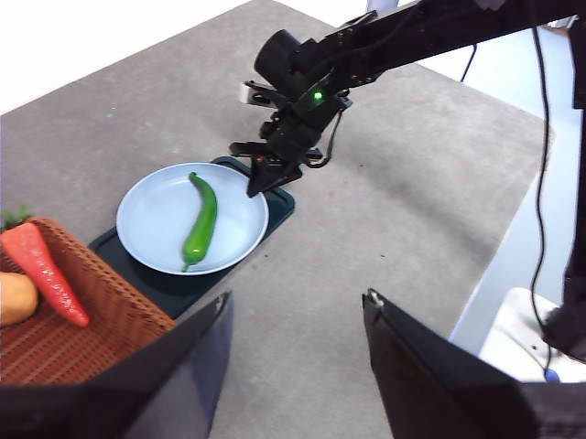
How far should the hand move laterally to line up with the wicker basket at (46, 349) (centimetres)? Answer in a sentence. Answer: The left/right displacement of the wicker basket at (46, 349) relative to the tool tip is 27.8 cm to the left.
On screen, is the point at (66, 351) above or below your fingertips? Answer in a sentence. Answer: In the image, the point at (66, 351) is below the fingertips.
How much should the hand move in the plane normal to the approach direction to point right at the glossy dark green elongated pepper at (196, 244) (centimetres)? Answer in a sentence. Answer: The alignment correction needed for the glossy dark green elongated pepper at (196, 244) in the end effector's frame is 13.7 cm to the left and 15.2 cm down.
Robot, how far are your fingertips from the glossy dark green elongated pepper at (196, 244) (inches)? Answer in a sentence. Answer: Right now, the glossy dark green elongated pepper at (196, 244) is 17.4 in from the gripper tips.
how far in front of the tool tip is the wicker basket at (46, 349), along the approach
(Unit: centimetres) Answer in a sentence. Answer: For the fingertips to be even with the wicker basket at (46, 349), the arm must advance 26.5 cm.
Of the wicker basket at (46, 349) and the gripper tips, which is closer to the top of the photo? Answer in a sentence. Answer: The gripper tips are nearer the top of the photo than the wicker basket at (46, 349).
